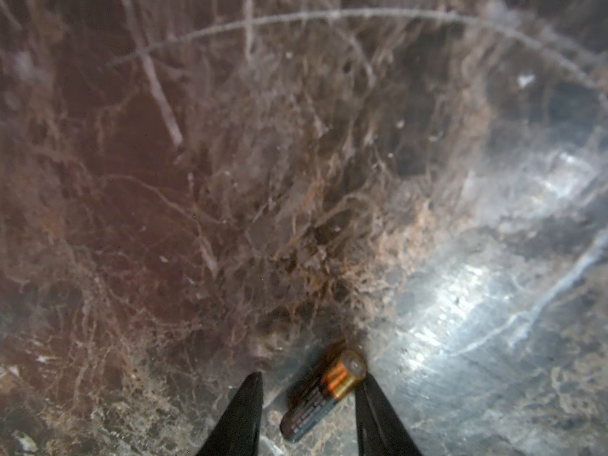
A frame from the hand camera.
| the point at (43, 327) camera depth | 4.3 inches |
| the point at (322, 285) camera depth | 3.3 inches |
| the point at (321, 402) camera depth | 3.4 inches |
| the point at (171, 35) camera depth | 2.6 inches |
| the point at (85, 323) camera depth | 4.1 inches |
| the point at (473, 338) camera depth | 3.2 inches |
